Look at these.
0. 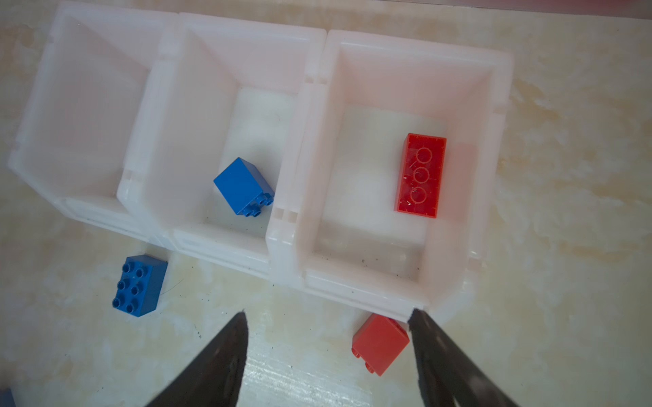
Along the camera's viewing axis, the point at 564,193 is 19.8 cm out.
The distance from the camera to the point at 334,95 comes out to 16.8 cm.
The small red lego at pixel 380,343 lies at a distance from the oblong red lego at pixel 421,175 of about 13.8 cm.
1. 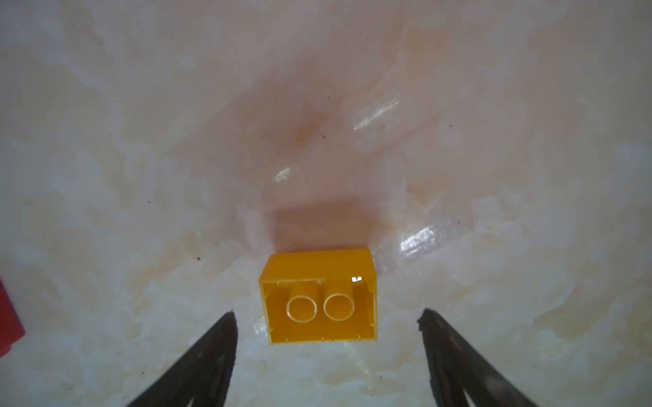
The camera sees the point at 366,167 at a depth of 10.3 cm.
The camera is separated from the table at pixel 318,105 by 9.6 cm.
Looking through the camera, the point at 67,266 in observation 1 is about 11.8 cm away.
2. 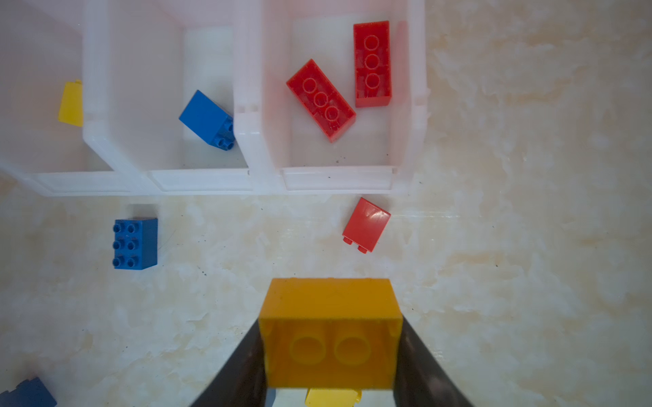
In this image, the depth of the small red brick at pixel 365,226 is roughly 21.3 cm.
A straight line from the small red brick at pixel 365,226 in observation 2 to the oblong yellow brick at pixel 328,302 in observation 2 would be 14.0 cm long.
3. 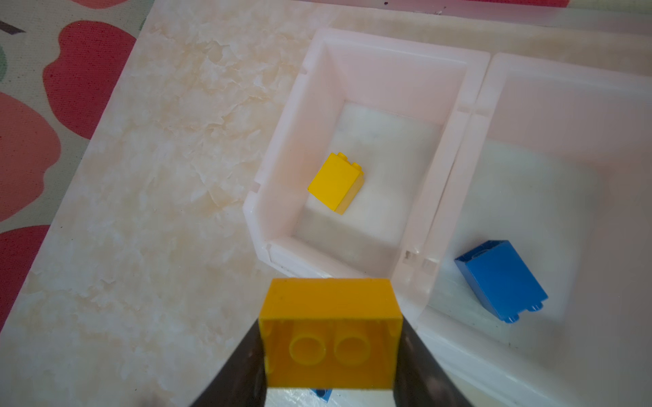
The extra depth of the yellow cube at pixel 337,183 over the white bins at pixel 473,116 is 6.3 cm.
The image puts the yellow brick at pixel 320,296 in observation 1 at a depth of 10.5 cm.
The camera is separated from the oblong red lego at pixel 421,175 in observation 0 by 19.3 cm.
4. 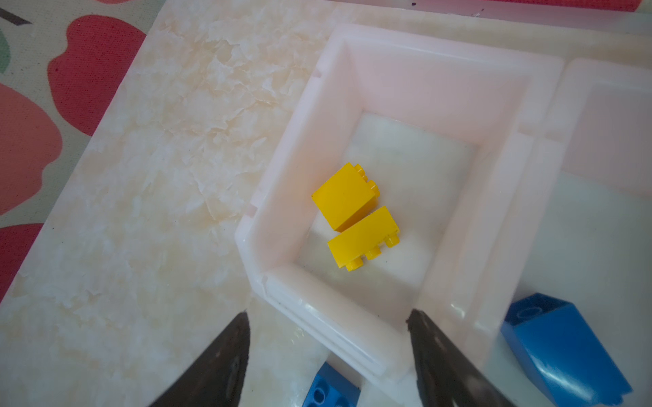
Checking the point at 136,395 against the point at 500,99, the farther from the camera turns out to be the point at 136,395.
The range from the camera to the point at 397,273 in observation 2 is 22.4 cm.
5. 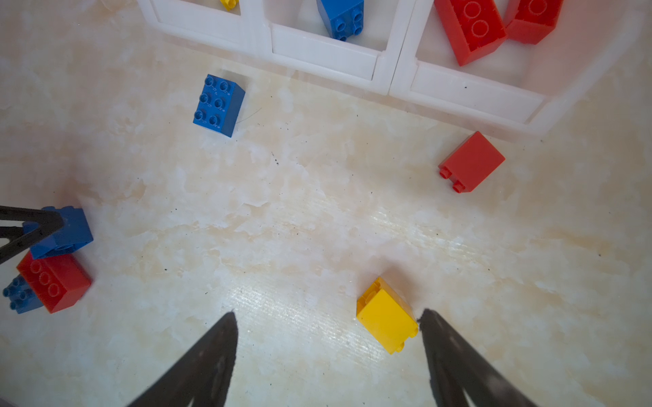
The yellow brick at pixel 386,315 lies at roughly 18.3 cm from the camera.
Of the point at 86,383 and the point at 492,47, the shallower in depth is the point at 492,47.
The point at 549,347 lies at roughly 19.4 cm from the camera.
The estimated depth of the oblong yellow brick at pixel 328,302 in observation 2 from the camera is 7.8 cm.
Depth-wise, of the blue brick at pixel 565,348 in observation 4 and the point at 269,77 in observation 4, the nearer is the blue brick at pixel 565,348 in observation 4.
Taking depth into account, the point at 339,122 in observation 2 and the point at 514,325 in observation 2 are 24.0 cm apart.
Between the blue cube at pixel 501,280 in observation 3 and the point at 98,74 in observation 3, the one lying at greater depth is the point at 98,74 in observation 3.
